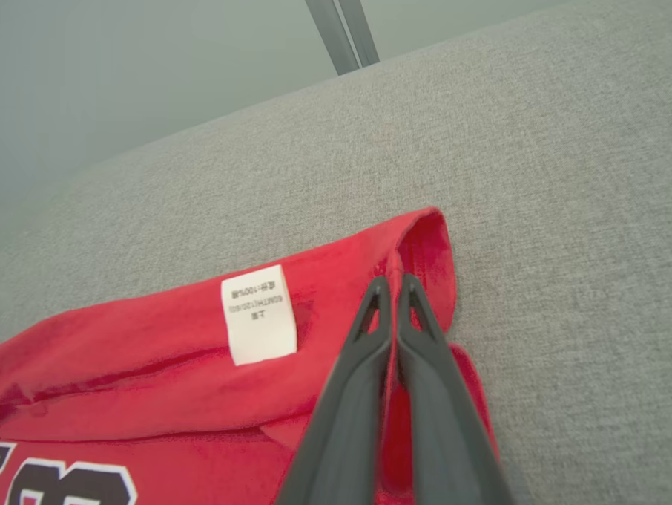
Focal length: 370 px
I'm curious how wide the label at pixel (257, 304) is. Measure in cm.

Maybe 2.4 cm.

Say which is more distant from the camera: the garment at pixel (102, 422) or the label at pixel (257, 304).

Farther: the garment

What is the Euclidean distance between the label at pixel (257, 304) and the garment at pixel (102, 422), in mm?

Estimated: 98 mm.

